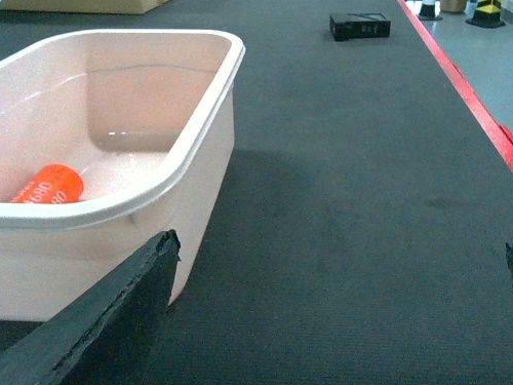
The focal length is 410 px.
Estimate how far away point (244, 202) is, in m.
0.455
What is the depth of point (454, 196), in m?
0.467
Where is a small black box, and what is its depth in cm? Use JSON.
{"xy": [359, 26], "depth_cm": 97.4}
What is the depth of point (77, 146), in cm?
50.2
